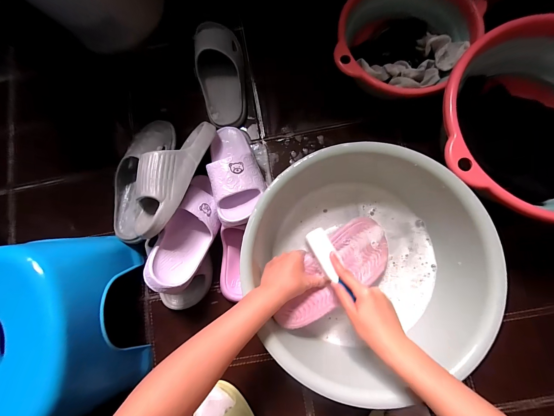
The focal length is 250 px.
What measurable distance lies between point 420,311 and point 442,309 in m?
0.036

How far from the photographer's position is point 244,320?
0.330m

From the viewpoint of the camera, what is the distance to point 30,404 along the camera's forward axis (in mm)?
348

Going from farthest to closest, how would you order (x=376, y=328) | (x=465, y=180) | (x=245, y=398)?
(x=245, y=398) > (x=465, y=180) > (x=376, y=328)

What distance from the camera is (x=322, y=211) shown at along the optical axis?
1.739 ft

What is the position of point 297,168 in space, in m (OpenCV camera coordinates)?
(0.033, -0.064, 0.417)

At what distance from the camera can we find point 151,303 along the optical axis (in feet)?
1.803

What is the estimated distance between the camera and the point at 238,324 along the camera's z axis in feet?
1.071

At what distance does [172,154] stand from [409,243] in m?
0.482

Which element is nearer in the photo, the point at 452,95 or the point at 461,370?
the point at 461,370

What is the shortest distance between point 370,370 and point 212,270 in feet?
1.119

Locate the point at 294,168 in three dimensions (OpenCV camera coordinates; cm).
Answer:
(2.9, -6.5, 41.7)

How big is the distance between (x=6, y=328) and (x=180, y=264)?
24.8 centimetres

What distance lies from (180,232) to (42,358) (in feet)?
0.840

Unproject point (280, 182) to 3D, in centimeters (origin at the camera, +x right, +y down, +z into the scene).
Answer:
(0.6, -4.2, 41.5)

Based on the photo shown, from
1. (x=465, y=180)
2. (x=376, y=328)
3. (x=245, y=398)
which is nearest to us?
(x=376, y=328)

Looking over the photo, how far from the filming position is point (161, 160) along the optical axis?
44.1cm

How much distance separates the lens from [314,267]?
444 mm

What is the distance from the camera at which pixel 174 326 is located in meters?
0.572

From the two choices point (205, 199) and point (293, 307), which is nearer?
point (293, 307)

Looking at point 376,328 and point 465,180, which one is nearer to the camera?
point 376,328

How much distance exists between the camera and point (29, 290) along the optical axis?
368mm

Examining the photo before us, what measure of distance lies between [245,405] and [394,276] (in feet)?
1.235
